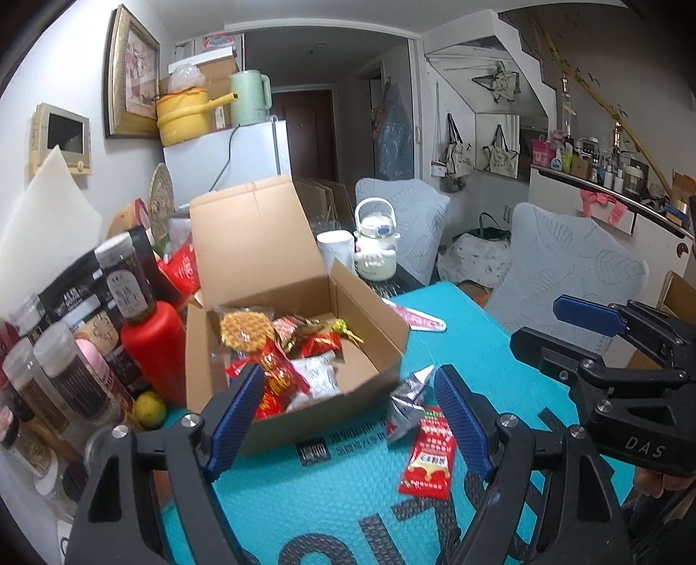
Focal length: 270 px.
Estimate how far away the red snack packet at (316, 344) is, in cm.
45.2
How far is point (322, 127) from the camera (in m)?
3.339
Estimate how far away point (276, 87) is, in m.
2.805
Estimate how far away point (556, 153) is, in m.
1.126
